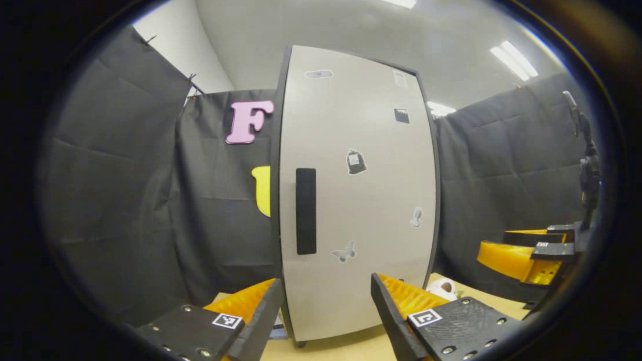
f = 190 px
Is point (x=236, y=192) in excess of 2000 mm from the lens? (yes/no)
no
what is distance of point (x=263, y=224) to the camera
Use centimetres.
89.5 cm
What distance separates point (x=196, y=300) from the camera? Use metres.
0.810 m
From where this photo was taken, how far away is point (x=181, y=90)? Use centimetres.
102.3 cm
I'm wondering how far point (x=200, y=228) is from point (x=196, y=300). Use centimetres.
65.0 cm
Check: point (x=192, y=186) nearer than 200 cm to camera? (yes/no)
yes
